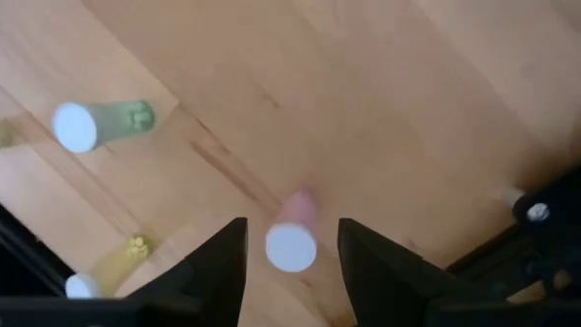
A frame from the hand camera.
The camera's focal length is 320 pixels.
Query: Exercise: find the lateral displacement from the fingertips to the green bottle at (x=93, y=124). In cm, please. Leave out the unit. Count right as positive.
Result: -10
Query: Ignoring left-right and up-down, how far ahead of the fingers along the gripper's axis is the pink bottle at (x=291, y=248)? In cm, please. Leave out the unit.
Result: 4
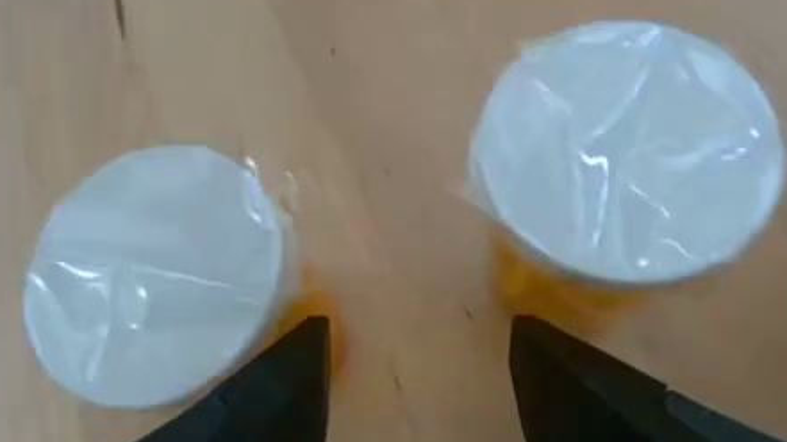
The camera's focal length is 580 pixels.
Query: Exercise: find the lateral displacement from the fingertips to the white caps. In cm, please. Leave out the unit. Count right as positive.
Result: +3
